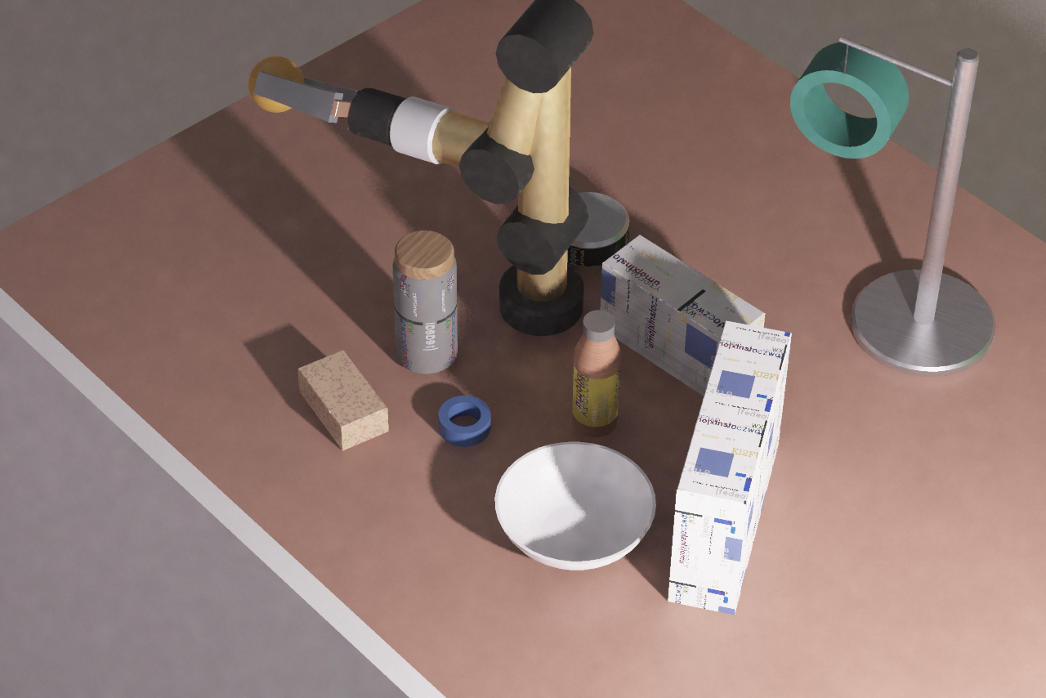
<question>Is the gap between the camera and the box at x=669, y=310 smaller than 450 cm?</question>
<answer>yes</answer>
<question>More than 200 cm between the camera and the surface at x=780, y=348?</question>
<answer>yes</answer>
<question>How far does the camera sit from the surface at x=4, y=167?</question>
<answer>400 cm</answer>
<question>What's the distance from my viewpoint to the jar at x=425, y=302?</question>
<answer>253 cm</answer>
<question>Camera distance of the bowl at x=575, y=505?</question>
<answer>249 cm</answer>
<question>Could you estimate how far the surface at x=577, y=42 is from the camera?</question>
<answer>242 cm</answer>
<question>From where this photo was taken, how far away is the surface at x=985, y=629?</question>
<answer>240 cm</answer>
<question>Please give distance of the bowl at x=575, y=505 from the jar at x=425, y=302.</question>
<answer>25 cm</answer>
